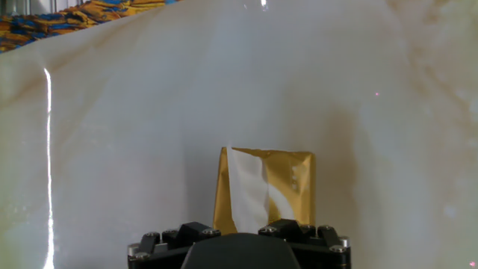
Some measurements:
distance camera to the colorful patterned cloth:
45.4 cm
